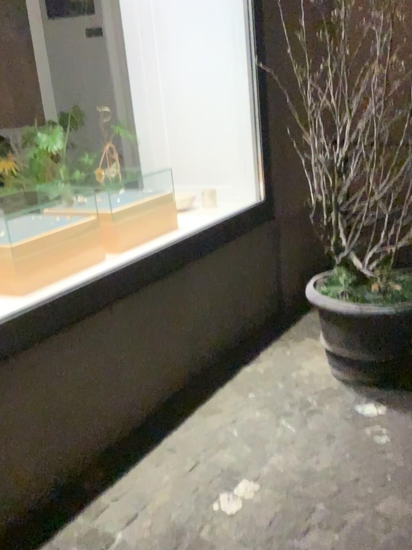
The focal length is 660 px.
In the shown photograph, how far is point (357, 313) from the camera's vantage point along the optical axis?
2.64 meters

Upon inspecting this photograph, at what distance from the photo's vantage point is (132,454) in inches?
98.2

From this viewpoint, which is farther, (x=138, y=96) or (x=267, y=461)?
(x=138, y=96)

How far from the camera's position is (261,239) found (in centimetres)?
355

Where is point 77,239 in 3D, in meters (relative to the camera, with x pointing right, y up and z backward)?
(-0.51, 0.14, -2.63)

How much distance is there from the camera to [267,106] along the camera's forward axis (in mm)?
3739

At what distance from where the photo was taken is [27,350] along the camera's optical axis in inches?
82.8

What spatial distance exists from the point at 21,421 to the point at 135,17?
2471 mm

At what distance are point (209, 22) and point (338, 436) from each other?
7.28 feet

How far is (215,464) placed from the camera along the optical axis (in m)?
2.34

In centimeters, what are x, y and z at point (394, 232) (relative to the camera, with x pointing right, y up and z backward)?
(87, 19, -302)

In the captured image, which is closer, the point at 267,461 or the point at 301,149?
the point at 267,461

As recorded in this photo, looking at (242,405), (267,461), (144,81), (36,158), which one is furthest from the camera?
(144,81)

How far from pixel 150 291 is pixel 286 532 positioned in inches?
44.0

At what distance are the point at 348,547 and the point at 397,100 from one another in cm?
167

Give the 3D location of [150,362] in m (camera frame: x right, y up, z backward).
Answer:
(-0.23, -0.36, -2.73)

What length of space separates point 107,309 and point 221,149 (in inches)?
59.4

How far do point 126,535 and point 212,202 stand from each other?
2.07 metres

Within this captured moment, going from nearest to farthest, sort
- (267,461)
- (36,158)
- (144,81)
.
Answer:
(267,461), (36,158), (144,81)

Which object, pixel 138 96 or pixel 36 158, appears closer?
pixel 36 158

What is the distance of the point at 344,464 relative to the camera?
7.60ft

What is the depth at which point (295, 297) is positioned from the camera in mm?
3854

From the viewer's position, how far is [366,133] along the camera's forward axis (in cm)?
280
